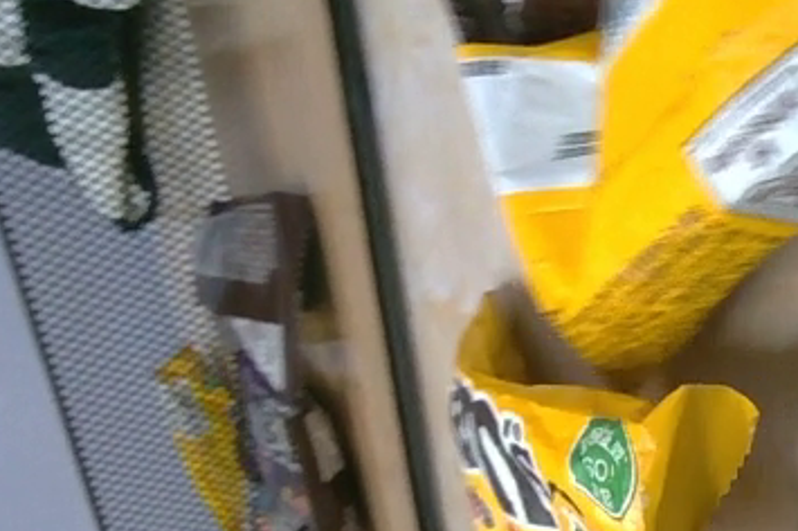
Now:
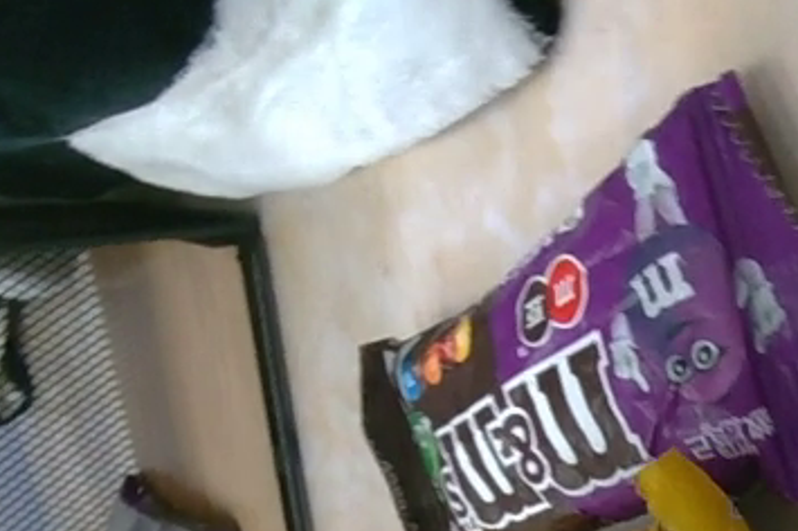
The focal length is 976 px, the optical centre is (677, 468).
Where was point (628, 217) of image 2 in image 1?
out of view
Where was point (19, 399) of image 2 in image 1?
[144, 202]
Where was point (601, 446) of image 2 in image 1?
out of view
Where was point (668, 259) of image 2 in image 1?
out of view
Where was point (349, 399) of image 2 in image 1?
out of view
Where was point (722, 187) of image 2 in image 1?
out of view
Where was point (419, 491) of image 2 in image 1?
out of view
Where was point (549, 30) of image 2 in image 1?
out of view
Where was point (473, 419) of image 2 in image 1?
out of view
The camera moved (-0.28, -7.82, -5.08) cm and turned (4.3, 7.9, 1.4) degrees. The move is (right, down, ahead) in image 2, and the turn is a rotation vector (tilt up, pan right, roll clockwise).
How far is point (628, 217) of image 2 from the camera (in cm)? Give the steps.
Match in image 1: out of view, so can't triangulate
Depth ≈ 14.7 cm
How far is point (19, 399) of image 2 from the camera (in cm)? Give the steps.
Match in image 1: (144, 202)
Lens distortion: too large to triangulate
Depth ≈ 66.4 cm
